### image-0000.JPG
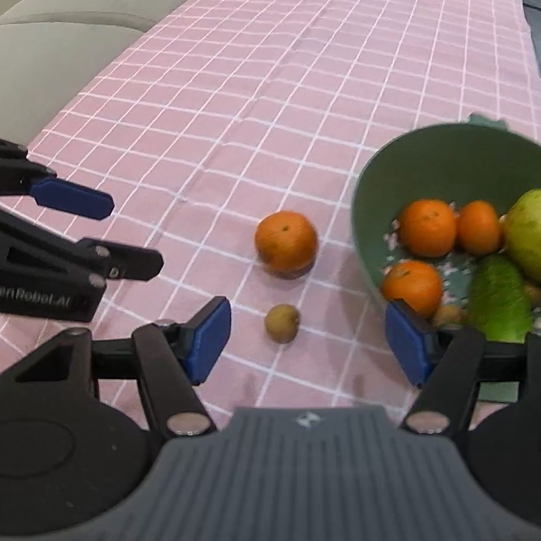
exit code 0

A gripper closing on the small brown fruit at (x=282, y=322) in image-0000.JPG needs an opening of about 2.4 cm.
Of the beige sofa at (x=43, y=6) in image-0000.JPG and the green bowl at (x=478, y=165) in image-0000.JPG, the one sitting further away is the beige sofa.
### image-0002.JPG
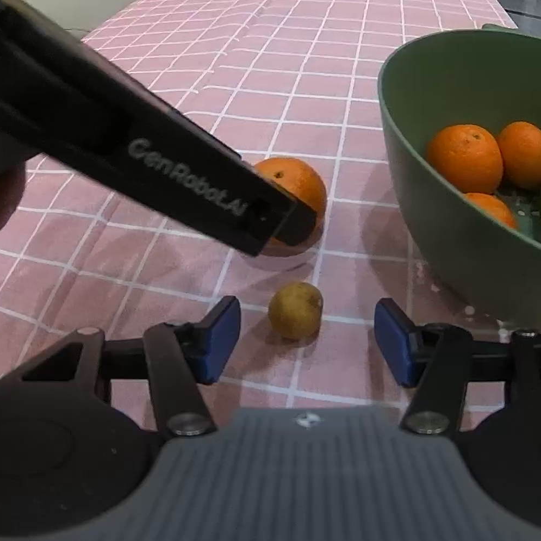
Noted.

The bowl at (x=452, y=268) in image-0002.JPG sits 15.2 cm from the camera.
